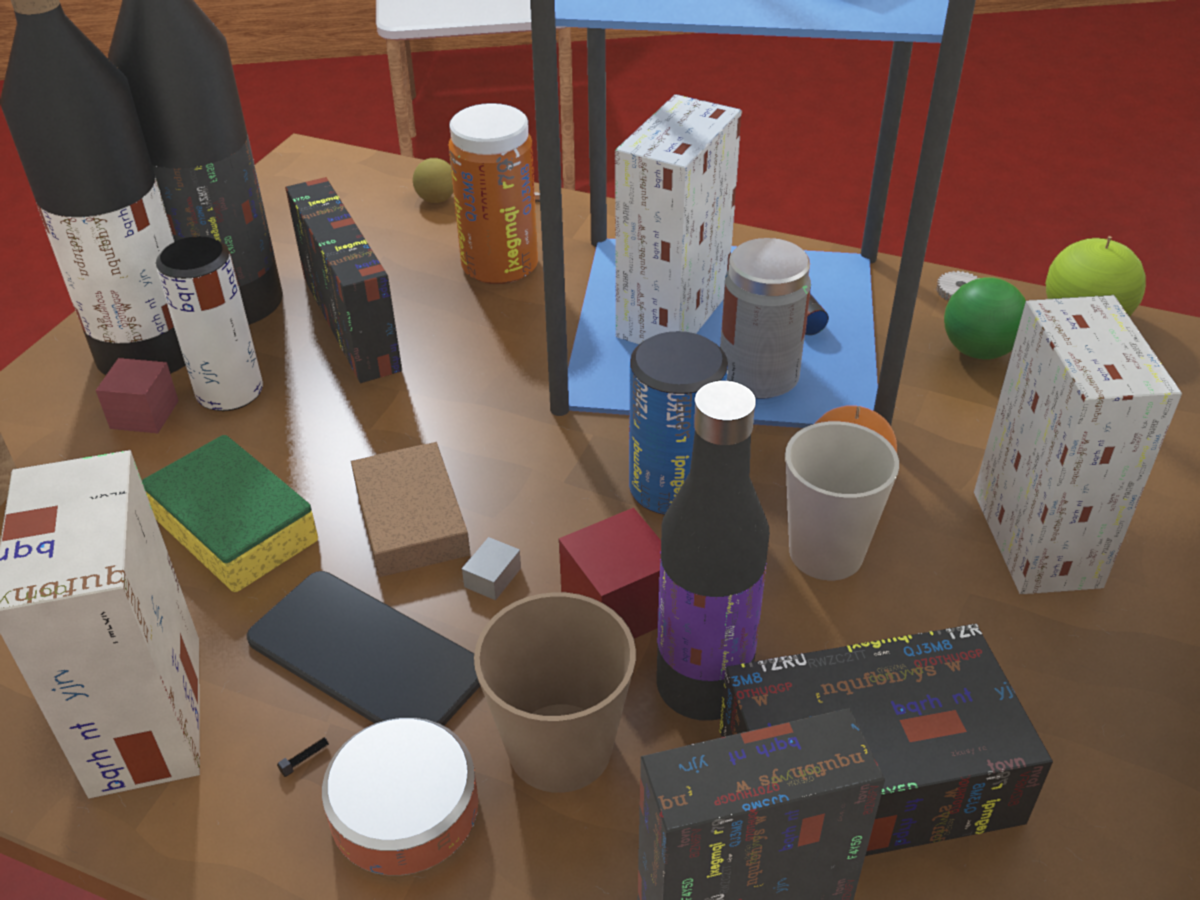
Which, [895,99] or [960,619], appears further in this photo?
[895,99]

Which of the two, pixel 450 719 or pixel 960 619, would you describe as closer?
pixel 450 719

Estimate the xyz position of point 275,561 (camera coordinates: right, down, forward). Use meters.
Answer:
(-0.224, 0.077, 0.840)

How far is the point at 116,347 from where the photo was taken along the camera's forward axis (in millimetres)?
976

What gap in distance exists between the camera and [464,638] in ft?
2.615

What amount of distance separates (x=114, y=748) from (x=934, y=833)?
46.2 centimetres

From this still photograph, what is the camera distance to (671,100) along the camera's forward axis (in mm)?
969

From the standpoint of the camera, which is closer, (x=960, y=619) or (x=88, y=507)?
(x=88, y=507)

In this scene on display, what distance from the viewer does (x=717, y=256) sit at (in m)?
1.016

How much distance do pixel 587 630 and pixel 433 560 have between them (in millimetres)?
170

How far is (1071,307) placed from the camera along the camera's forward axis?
2.529 feet

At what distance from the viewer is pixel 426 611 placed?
2.672ft

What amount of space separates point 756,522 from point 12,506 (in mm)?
399

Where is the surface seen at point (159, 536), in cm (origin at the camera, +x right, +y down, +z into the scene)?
(-26.3, 5.2, 72.6)

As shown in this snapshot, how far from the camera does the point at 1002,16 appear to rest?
12.350 feet

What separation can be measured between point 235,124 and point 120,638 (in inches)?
18.94

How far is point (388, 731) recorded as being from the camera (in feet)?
2.305
